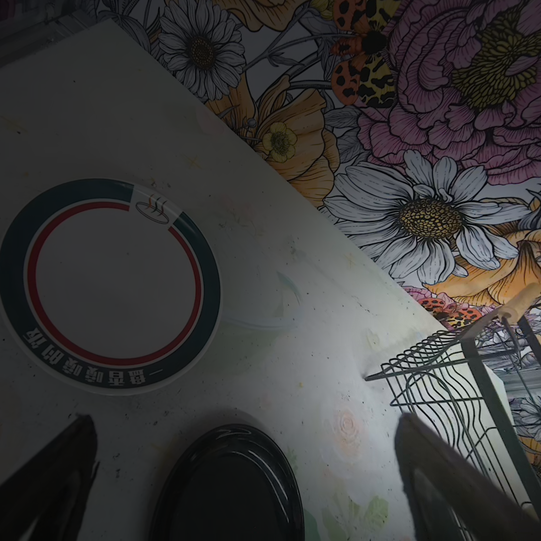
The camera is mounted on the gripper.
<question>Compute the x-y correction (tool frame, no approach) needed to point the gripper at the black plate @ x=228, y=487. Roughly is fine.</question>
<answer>Approximately 15 mm to the left and 201 mm down.</answer>
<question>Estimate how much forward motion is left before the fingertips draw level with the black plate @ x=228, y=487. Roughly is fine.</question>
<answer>95 mm or so.</answer>
